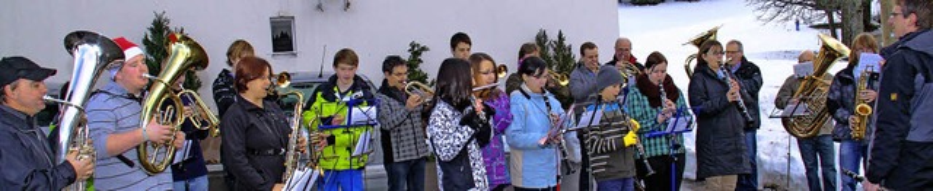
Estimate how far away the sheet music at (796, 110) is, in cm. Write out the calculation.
Edges: (781, 111), (808, 109)
True size: about 23.9 cm
Size in pixels = sqrt((808 - 781)^2 + (111 - 109)^2) = 27 px
Focal length: about 910 px
Distance = focal length * true size / size in pixels = 910 * 23.9 / 27 = 805.5 cm
